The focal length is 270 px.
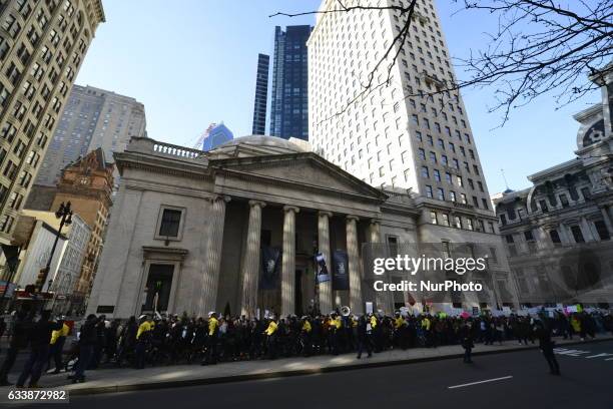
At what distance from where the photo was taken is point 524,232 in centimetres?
4969

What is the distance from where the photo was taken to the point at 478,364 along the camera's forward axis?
11.1 m

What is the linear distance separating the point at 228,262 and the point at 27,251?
1515 inches

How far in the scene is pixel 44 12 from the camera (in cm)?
3747

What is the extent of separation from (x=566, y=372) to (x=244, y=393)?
410 inches

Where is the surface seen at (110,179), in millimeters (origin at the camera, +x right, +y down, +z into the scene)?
(-52771, -6613, 73625)

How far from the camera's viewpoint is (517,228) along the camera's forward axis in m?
50.8

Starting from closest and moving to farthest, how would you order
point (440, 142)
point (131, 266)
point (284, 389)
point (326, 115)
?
point (284, 389)
point (131, 266)
point (440, 142)
point (326, 115)

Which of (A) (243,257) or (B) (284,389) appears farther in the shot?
(A) (243,257)

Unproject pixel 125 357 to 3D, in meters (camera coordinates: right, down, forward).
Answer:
(-7.19, 6.07, 10.86)

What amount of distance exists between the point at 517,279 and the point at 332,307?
142ft

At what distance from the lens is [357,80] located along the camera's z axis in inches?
2004

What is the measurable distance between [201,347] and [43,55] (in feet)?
162

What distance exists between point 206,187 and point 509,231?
5568cm

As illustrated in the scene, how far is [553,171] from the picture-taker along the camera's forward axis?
47.5 m

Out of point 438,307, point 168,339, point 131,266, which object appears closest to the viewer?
point 168,339

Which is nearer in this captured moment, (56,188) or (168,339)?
(168,339)

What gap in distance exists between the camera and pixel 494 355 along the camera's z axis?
1391cm

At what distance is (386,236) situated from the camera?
94.8 ft

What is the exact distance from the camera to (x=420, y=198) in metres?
31.8

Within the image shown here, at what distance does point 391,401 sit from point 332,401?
1.34 meters

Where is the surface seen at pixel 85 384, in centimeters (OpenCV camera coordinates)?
(-619, 504, 766)

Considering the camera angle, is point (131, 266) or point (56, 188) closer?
point (131, 266)
